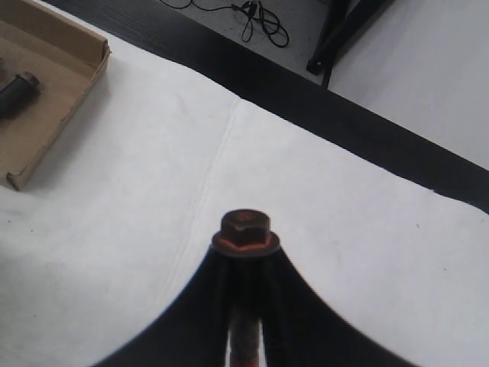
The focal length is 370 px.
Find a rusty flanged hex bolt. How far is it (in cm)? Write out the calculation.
Location: (245, 227)
Opposite edges: (221, 228), (269, 228)
Span in pixels = 269 - 221 = 48 px
Physical span: about 1.5 cm
Depth = focal length * physical span / span in pixels = 370 * 1.5 / 48 = 11.6 cm
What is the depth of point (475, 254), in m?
0.462
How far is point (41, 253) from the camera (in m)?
0.305
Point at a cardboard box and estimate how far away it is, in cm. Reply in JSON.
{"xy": [43, 43], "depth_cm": 36.7}
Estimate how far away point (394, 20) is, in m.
1.136
